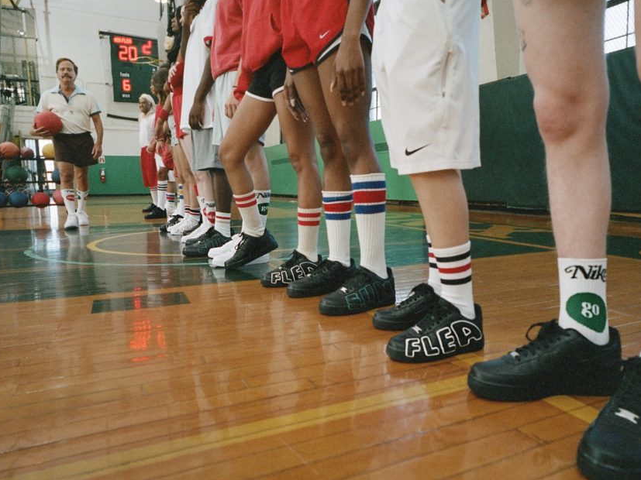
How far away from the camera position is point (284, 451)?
790 mm

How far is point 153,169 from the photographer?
24.5ft

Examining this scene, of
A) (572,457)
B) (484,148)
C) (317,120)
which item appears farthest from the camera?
(484,148)

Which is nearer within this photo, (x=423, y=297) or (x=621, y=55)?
(x=423, y=297)

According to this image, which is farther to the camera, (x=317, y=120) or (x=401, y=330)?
(x=317, y=120)

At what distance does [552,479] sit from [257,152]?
240cm

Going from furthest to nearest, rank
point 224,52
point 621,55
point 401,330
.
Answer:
point 621,55, point 224,52, point 401,330

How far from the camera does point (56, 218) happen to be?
21.5 feet

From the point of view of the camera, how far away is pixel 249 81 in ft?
7.36

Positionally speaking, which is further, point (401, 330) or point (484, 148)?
point (484, 148)

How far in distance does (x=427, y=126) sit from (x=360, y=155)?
0.52 meters

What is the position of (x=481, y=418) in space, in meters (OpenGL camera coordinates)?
(0.28, -0.31, -0.87)

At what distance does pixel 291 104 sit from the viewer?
1954mm

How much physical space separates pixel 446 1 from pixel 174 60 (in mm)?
3863

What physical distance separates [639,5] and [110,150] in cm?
1563

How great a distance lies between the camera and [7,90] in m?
13.4

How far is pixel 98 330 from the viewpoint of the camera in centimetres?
154

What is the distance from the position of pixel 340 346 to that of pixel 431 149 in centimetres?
55

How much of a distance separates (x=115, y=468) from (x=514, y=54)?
20.0 feet

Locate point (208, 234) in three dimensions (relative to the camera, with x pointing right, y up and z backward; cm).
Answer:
(-73, 4, -328)

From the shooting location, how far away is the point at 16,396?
1.07 meters

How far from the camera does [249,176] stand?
2504 millimetres

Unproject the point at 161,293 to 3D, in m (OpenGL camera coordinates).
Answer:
(-0.63, -0.21, -2.02)
